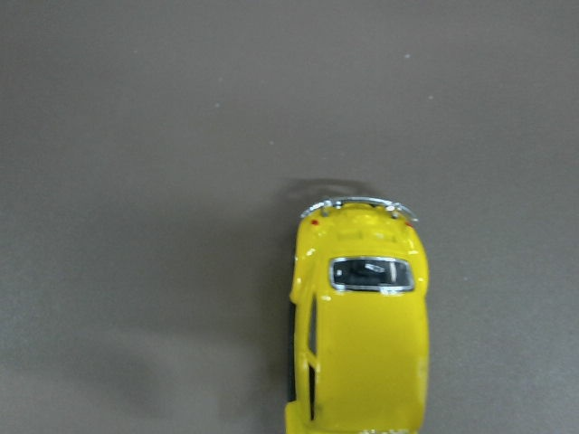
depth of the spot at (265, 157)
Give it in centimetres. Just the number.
15.7
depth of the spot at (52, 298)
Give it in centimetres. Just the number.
15.6
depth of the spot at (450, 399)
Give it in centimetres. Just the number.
16.7
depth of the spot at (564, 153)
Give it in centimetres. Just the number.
16.3
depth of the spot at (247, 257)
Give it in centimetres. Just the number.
15.9
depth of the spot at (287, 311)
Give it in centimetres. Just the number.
16.1
